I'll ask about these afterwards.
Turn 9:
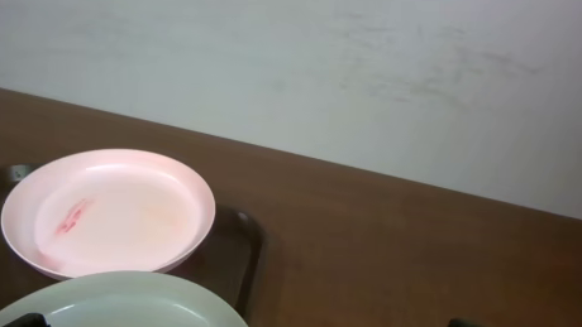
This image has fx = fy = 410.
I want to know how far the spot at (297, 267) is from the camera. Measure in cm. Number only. 39.3
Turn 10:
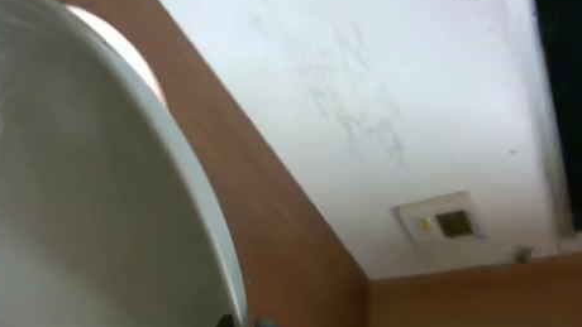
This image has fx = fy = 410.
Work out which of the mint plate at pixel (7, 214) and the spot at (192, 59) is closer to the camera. mint plate at pixel (7, 214)
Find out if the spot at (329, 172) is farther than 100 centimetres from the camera no
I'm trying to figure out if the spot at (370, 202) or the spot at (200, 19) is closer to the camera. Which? spot at (200, 19)
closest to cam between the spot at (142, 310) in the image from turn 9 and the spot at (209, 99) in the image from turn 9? spot at (142, 310) in the image from turn 9
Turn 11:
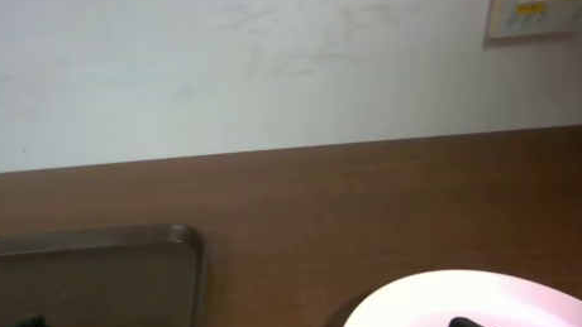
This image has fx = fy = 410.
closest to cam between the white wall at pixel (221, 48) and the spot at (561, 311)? spot at (561, 311)
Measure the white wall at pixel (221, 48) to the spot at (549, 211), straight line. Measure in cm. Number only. 43.8
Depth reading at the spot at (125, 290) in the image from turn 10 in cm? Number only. 10.7
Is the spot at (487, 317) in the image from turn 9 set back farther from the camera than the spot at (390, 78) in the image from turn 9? no
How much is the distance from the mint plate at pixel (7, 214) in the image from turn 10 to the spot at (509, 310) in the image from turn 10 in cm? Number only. 90.6
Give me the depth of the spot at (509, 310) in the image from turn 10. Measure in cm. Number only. 81.7
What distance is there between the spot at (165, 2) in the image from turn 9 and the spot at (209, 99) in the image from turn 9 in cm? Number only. 14.8
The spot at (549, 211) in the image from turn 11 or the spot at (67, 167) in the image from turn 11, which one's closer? spot at (549, 211) in the image from turn 11
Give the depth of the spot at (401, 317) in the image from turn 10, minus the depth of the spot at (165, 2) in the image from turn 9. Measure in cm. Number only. 31.4
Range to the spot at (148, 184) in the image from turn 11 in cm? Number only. 54.7
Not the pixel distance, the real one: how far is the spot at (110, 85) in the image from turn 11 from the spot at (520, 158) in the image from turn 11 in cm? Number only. 57.3
